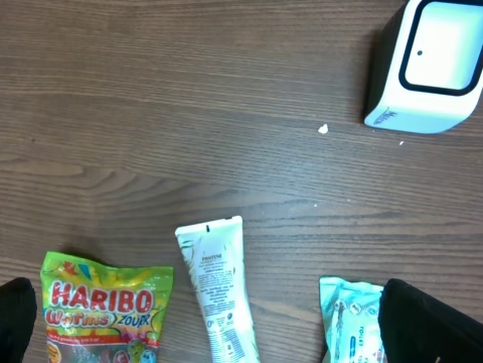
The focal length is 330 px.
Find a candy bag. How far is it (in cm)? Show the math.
Location: (104, 301)
Endpoints: (43, 306), (162, 321)
Size in pixels = sqrt((162 - 43)^2 + (321 - 306)^2) = 120 px
Physical size ≈ 12.7 cm
Distance = focal length * physical size / size in pixels = 330 * 12.7 / 120 = 34.9 cm
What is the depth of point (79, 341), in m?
0.339
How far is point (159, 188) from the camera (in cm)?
38.9
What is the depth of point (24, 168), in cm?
40.2
